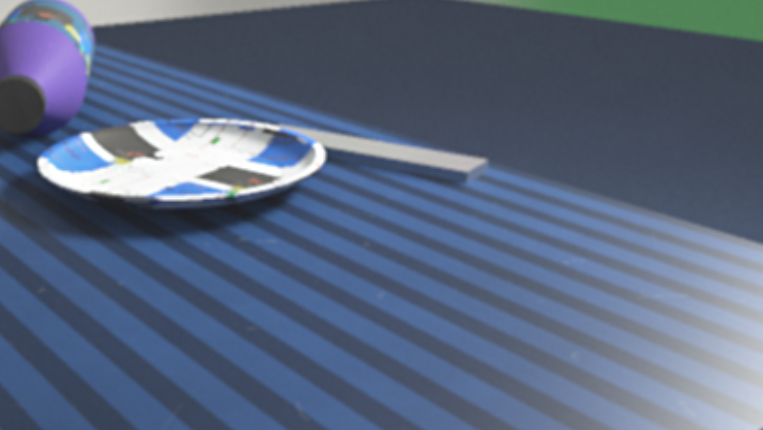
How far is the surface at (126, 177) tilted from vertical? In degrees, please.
90

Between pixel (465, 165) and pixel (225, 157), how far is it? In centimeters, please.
13

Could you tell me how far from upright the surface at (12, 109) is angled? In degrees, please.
0

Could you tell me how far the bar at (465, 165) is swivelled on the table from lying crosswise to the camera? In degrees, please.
29

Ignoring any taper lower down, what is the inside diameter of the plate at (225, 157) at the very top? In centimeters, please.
14

